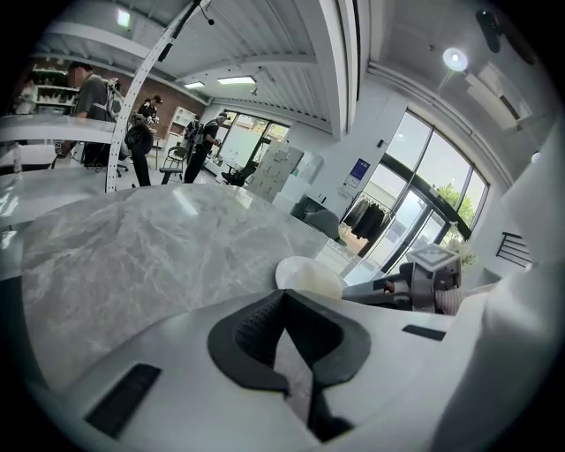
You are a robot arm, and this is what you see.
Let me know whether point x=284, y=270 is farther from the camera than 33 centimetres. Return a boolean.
False

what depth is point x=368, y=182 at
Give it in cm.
About 281.3 centimetres.

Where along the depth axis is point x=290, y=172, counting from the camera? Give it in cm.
About 290.6 centimetres.

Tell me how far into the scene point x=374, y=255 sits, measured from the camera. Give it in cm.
About 305.0 centimetres.

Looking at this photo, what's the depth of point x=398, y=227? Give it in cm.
About 274.0 centimetres.

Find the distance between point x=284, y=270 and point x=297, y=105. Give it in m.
About 3.912 metres.

